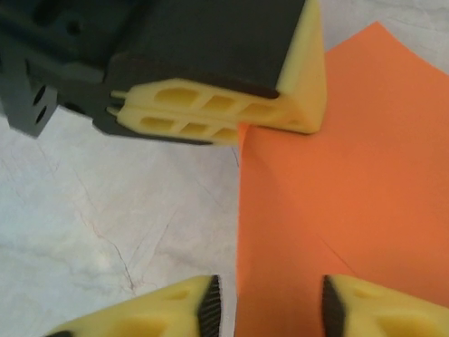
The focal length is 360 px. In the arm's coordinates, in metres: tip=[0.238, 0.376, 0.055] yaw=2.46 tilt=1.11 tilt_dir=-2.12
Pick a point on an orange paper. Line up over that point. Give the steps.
Orange paper: pixel (401, 197)
Spot straight below the gripper: (293, 317)
Gap right in the image: about 0.043 m
Gap up in the image: about 0.041 m
Image right, in the arm's axes = (cos(yaw), sin(yaw)) = (cos(2.46), sin(2.46)) = (-0.777, 0.630)
Image up, in the arm's axes = (-sin(yaw), cos(yaw)) = (-0.630, -0.777)
Move = gap right * image right + gap up * image up = 0.043 * (-0.777, 0.630) + 0.041 * (-0.630, -0.777) = (-0.059, -0.005) m
Goal = tip + move = (0.238, 0.376) + (-0.059, -0.005) = (0.179, 0.371) m
Length of the move = sqrt((-0.059)^2 + (-0.005)^2) = 0.059 m
Already lined up (within 0.02 m)? 0.059 >= 0.02, so no
